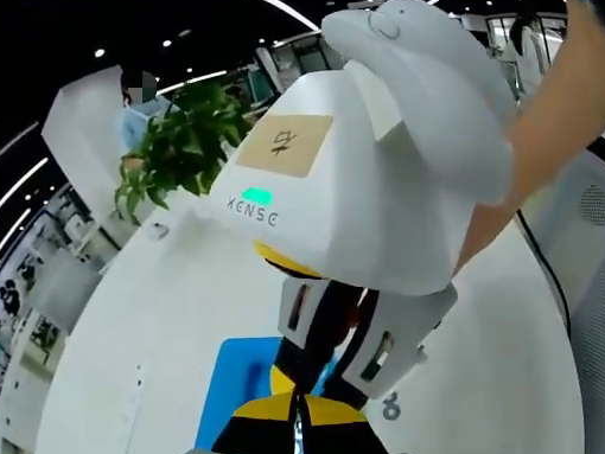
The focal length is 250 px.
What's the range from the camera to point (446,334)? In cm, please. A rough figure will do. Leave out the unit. 21
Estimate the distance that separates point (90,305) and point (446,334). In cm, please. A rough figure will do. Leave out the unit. 97
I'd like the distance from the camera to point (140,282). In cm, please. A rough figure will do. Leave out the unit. 54
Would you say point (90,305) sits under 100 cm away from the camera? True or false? True
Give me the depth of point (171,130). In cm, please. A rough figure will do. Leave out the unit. 46
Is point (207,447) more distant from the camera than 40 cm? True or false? False
